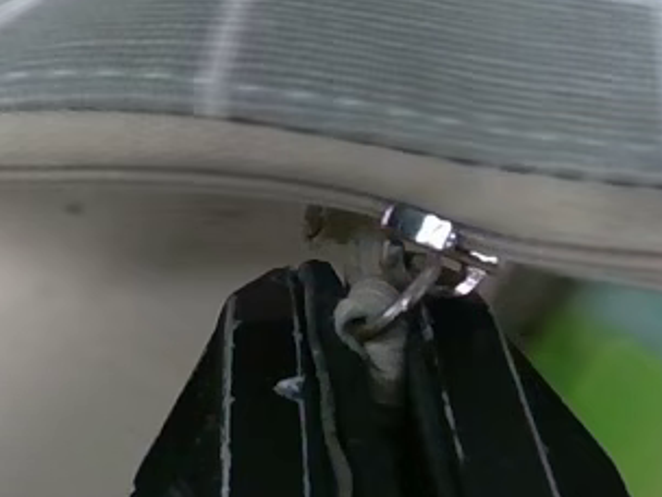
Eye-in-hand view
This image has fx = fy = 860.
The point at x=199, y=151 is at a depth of 2.8 in.
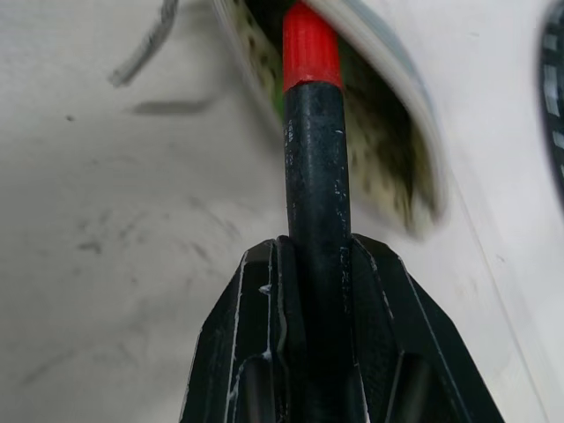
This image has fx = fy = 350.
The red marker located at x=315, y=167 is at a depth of 3.6 in.
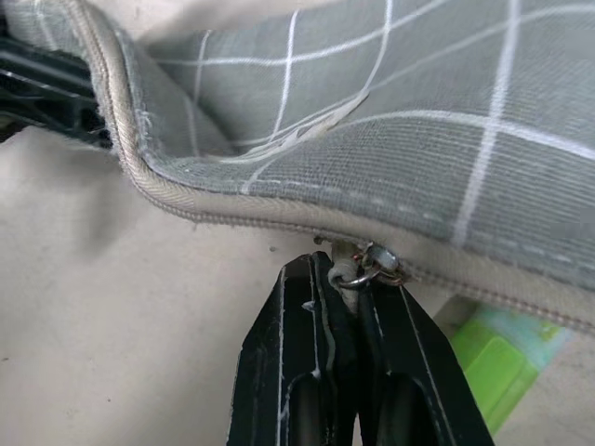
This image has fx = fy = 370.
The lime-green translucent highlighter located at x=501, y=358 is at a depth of 4.5 in.
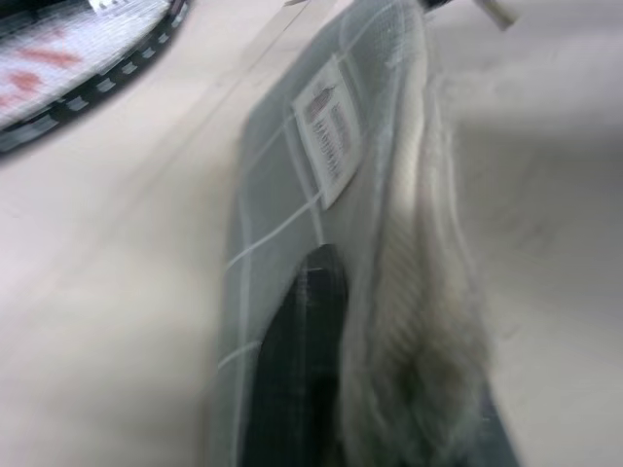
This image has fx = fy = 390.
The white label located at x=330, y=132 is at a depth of 5.0 in.
